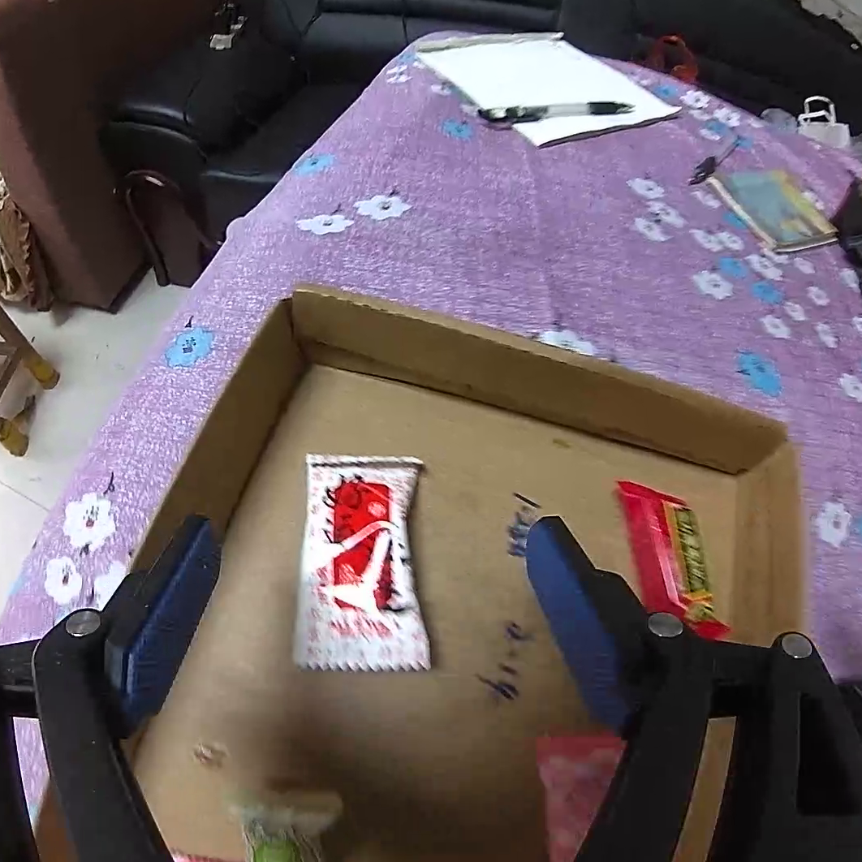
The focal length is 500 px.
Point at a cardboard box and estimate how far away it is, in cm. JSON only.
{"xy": [511, 356], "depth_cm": 16.5}
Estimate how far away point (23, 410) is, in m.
1.09
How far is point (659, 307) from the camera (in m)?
0.22
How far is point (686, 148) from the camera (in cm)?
31.3
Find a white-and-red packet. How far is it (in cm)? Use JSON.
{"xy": [363, 563], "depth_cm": 14.5}
